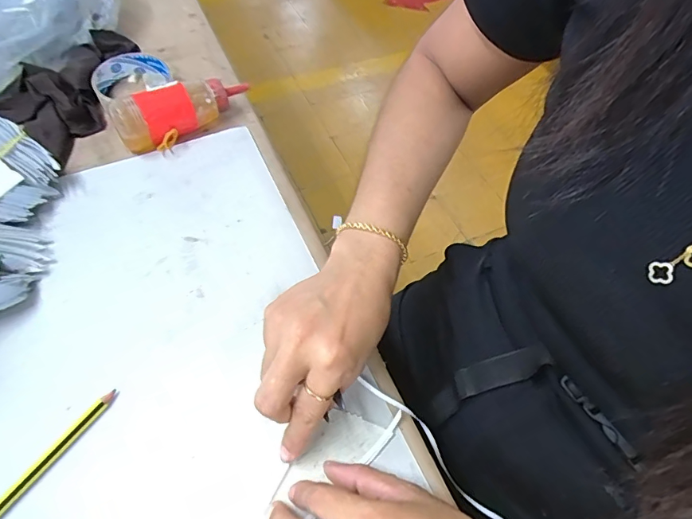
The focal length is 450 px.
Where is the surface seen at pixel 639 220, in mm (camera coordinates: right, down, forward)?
(125, -17, 193)

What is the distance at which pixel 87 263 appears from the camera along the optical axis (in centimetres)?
38.9

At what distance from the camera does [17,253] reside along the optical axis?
368mm

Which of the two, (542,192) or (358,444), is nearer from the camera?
(542,192)

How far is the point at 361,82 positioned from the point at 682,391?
177.6 centimetres

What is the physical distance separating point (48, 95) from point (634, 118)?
0.52m

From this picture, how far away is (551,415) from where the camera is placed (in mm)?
322

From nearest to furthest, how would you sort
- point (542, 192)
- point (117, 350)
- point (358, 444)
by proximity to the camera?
point (542, 192), point (358, 444), point (117, 350)

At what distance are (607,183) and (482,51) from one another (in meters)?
0.19

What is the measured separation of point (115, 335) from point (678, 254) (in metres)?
0.36

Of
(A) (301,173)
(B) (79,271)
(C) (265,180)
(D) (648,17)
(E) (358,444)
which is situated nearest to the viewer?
(D) (648,17)

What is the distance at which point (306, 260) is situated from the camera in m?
0.40

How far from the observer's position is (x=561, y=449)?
0.32 metres

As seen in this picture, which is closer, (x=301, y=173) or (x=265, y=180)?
(x=265, y=180)

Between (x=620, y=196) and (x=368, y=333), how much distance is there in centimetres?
15.9

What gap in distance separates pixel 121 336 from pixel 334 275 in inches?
7.02

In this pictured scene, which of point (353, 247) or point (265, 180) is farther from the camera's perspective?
point (265, 180)

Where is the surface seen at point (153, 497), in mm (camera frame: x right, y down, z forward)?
(-122, 151, 287)

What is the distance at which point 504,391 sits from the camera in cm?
33.5

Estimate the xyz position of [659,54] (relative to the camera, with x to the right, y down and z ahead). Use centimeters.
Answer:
(11.8, -7.7, 17.0)

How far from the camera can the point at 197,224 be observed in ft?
1.36

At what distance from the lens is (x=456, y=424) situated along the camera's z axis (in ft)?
1.19

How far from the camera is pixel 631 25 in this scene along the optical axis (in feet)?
0.57
